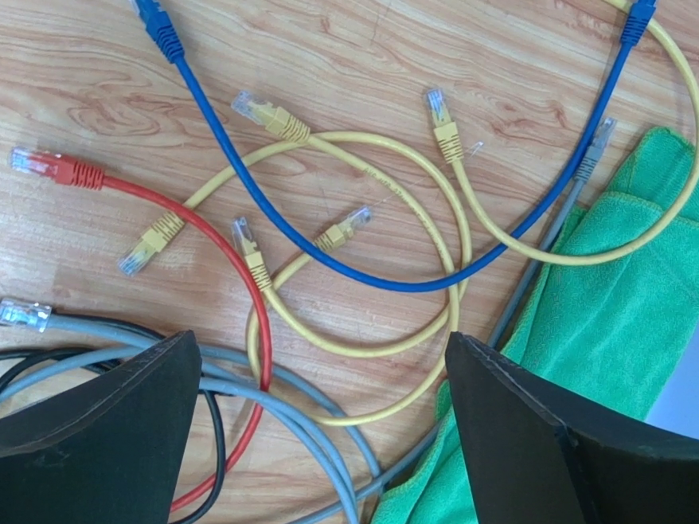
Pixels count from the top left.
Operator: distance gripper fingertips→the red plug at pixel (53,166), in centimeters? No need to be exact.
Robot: It measures 19 centimeters.
